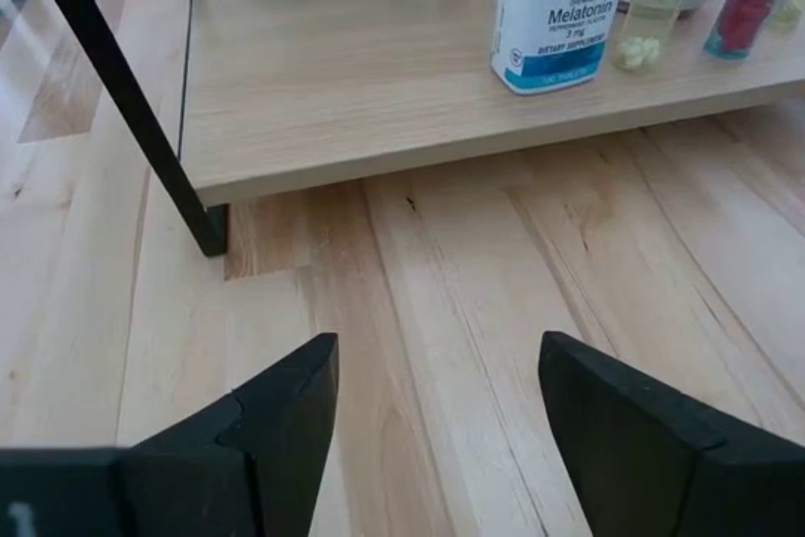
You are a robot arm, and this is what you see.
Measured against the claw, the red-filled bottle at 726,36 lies right.
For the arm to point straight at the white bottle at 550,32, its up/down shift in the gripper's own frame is 7.9 centimeters up.
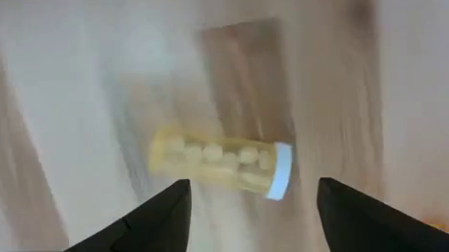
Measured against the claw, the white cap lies right.
